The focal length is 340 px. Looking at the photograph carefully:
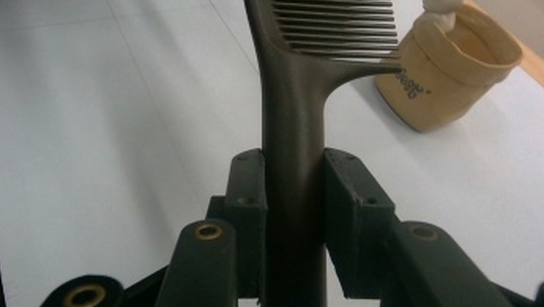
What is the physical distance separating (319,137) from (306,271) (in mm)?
34

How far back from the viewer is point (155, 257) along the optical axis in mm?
191

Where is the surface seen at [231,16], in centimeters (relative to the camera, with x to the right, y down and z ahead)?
(-4.0, -13.2, 33.0)

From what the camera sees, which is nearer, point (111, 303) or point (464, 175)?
point (111, 303)

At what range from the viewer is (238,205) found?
7.3cm

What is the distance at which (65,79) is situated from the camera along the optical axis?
0.805 feet

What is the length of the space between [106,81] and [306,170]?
22.0 cm

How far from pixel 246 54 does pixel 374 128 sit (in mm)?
128

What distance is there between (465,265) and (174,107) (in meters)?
0.226

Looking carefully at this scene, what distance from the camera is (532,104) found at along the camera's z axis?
359 mm

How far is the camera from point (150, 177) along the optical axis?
0.218 meters

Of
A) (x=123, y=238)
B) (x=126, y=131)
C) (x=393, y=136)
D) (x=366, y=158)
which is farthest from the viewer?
(x=393, y=136)

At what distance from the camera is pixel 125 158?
0.726ft

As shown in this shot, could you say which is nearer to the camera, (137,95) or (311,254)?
(311,254)

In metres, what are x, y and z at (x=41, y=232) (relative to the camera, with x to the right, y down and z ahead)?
(-0.128, 0.044, 0.184)

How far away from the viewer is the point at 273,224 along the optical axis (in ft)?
0.288

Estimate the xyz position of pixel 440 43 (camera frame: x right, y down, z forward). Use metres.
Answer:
(0.119, -0.078, 0.246)

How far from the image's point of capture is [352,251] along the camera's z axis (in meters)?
0.074

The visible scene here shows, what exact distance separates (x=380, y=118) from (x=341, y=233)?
235 mm

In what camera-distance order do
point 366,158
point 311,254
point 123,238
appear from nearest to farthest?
1. point 311,254
2. point 123,238
3. point 366,158

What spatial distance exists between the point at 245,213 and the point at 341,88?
0.254m

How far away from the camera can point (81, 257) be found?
18.2cm

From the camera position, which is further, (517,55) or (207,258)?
(517,55)
